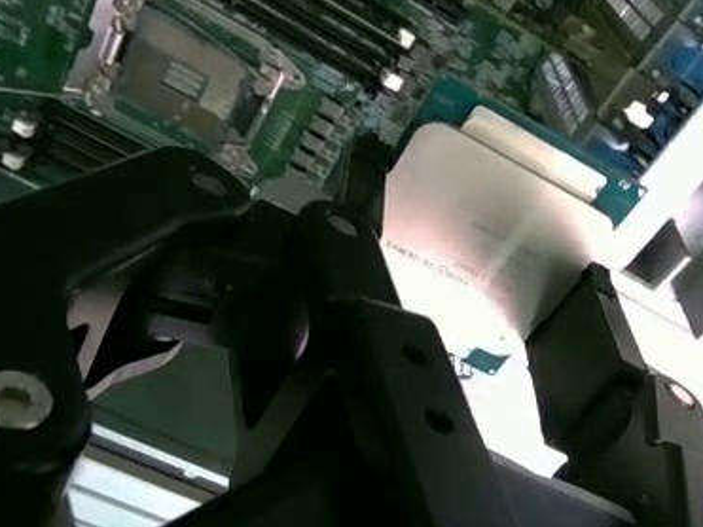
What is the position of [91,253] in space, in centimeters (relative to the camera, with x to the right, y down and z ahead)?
(-3.1, -0.1, 9.1)

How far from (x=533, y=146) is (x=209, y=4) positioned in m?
0.247

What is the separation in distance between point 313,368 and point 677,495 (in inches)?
1.92

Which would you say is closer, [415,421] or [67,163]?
[415,421]

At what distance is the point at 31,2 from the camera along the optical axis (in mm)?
363

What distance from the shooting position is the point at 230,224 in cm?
11.1

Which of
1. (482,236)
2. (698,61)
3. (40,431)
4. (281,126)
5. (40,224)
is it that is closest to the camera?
(40,431)

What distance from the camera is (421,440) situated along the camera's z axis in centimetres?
7.8

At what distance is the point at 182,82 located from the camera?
37.6 cm

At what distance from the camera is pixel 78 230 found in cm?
9.4

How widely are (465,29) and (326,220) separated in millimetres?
262

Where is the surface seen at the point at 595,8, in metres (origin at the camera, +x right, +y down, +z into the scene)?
(0.104, -0.108, 0.315)

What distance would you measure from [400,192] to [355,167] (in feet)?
0.036

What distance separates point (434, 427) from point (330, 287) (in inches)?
1.04

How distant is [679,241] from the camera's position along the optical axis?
0.389 m

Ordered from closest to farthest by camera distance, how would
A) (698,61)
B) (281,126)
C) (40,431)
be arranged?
(40,431) → (698,61) → (281,126)

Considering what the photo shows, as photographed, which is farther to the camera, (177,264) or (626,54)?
(626,54)

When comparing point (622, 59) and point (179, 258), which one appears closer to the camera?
point (179, 258)

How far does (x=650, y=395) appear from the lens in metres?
0.118

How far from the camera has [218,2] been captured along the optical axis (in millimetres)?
354

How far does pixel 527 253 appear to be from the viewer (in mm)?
149

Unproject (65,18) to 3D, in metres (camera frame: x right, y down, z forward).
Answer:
(-0.134, -0.116, 0.366)
